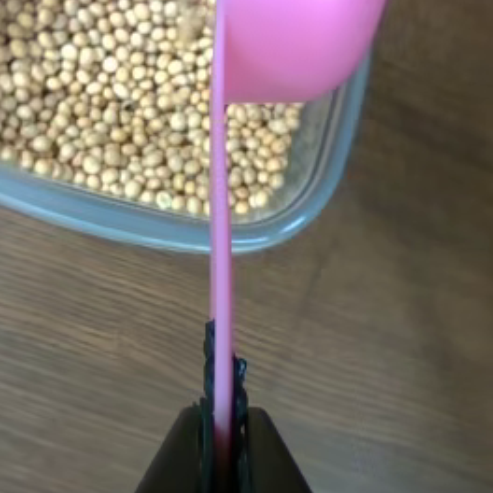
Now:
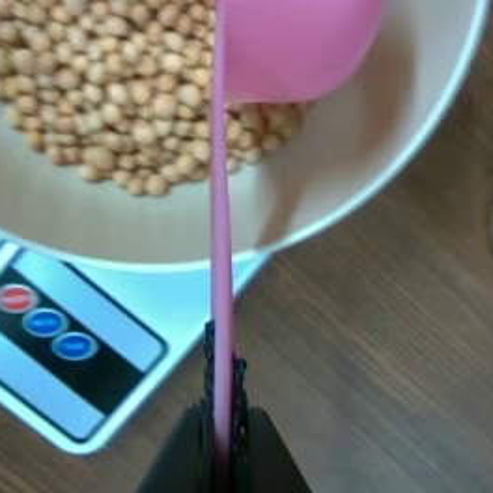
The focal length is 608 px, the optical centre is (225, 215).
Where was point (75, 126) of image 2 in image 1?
out of view
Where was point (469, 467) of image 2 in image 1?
[83, 360]
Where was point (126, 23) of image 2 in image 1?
out of view
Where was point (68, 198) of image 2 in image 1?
out of view
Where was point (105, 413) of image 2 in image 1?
out of view
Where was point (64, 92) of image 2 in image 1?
out of view
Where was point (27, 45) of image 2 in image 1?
out of view
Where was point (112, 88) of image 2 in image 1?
out of view
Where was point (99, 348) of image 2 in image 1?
out of view
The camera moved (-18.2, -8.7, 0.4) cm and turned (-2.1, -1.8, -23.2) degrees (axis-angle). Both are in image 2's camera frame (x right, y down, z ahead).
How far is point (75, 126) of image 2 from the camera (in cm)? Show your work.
In image 1: out of view, so can't triangulate
Depth: about 19.2 cm
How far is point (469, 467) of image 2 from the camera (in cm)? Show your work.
In image 1: (83, 360)
Lens distortion: small
Without the rotation = (83, 360) rotated by (2.1, 1.8, 23.2) degrees = (63, 273)
Shift in x = 63 - 469 = -406 px
Pixels from centre = 63 - 225 = -162 px
Depth = (focal length * move right - pixels from centre * move ahead) / shift = (608 * (-18.2) - (-162) * 0.4) / (-406) = (-11065.6 - (-64.8)) / (-406) = -11000.8 / (-406) = 27.1 cm
